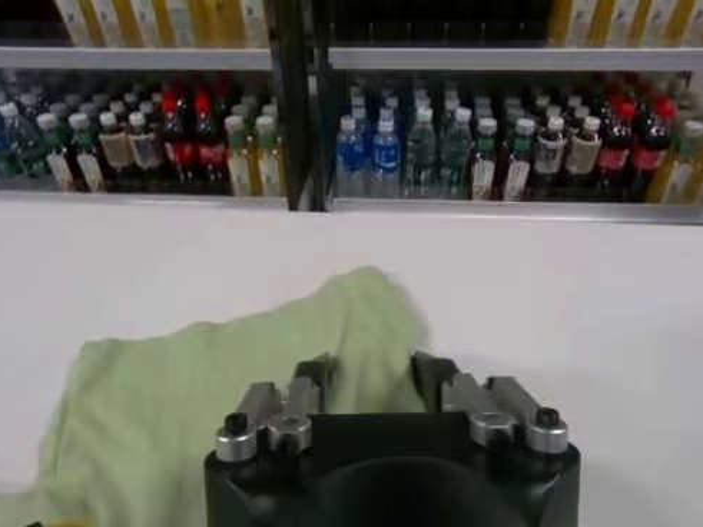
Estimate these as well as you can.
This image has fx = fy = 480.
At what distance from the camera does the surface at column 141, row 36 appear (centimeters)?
97 cm
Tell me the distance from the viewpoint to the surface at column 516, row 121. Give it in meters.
1.01 m
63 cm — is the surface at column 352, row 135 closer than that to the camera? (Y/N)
N
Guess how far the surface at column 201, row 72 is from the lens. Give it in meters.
1.19 m
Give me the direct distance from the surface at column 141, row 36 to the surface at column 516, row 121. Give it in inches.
31 in
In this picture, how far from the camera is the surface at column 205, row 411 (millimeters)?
211 mm
